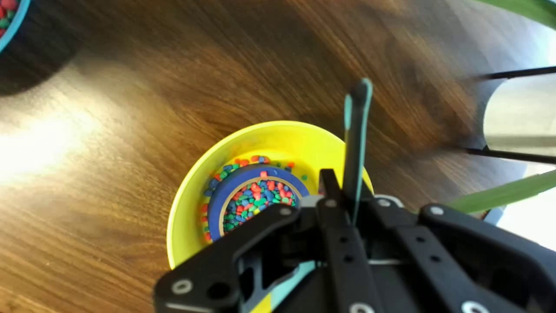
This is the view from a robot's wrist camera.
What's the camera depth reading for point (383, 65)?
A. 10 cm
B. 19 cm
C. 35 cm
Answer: C. 35 cm
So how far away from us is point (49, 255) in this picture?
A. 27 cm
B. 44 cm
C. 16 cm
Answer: A. 27 cm
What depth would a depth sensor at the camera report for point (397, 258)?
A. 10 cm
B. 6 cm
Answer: A. 10 cm
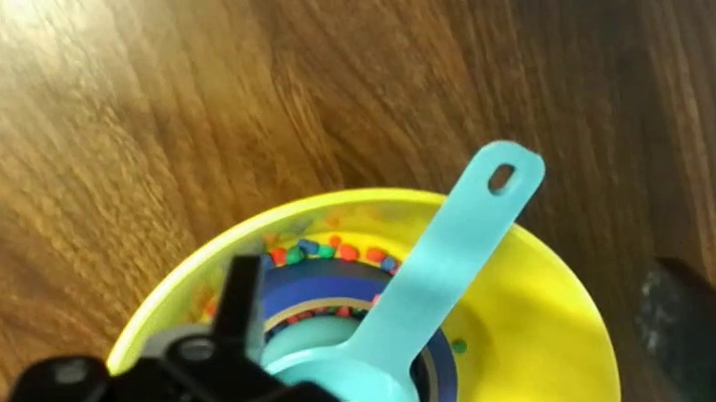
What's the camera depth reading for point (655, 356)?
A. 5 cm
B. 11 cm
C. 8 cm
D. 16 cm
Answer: D. 16 cm
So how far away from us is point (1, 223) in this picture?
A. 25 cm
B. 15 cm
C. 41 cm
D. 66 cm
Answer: A. 25 cm
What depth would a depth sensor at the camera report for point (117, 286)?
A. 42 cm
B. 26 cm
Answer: B. 26 cm
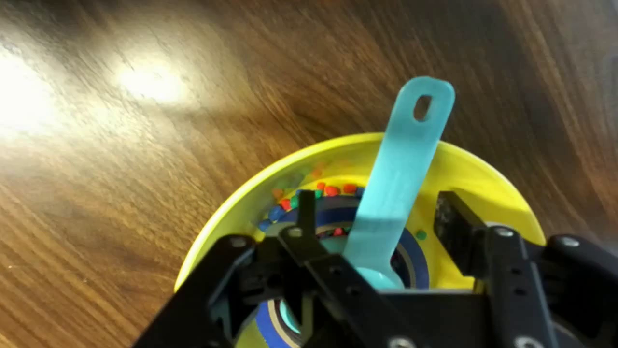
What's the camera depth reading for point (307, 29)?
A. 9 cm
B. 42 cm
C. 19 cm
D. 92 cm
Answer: C. 19 cm
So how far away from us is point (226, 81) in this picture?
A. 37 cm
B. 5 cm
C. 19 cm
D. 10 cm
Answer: C. 19 cm
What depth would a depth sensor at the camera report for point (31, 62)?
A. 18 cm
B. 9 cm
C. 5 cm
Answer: A. 18 cm
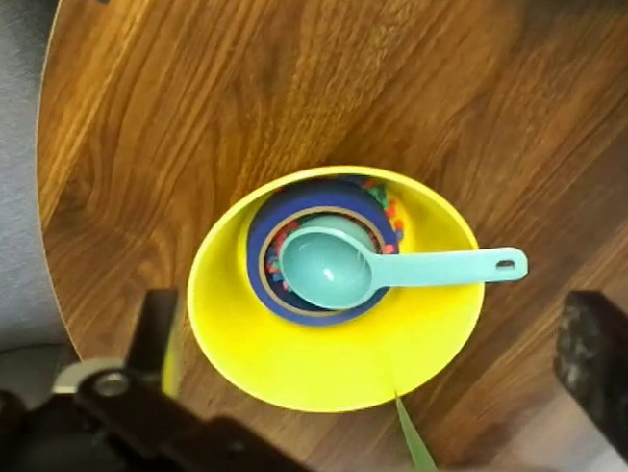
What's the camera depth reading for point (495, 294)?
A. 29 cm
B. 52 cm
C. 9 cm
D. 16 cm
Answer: B. 52 cm
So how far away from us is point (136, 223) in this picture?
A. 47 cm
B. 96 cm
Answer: A. 47 cm
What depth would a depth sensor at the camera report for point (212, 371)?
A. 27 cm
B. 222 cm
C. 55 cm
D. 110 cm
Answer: C. 55 cm
